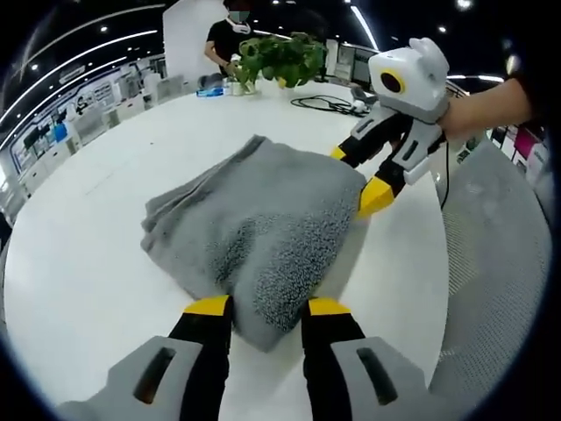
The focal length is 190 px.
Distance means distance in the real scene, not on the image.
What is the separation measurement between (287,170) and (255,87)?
706 millimetres

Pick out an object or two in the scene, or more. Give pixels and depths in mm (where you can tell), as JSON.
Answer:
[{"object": "white table", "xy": [80, 263]}, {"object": "leafy plant", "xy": [278, 58], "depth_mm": 493}, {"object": "dark cable", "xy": [321, 103]}, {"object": "grey towel", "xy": [254, 232], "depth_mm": 129}, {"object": "person", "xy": [227, 39]}]

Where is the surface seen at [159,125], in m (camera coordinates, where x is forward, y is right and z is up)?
(0.449, -0.362, 0.271)

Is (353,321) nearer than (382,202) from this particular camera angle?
Yes

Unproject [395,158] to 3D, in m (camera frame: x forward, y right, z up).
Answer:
(0.139, 0.110, 0.050)

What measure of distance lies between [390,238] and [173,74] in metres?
3.882

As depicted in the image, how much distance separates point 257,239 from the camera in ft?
0.412

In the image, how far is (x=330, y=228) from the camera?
12.9 cm

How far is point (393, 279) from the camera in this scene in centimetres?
14.7

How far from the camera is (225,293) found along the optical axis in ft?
0.364

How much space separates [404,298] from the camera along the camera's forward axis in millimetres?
131

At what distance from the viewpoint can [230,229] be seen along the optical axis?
13.3cm

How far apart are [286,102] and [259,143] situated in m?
0.493

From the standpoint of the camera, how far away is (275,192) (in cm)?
15.7

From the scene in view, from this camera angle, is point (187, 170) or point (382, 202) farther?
point (187, 170)

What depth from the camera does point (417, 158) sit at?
0.402 ft

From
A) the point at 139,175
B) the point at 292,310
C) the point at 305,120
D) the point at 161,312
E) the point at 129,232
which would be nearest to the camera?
the point at 292,310

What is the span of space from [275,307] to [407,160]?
157mm
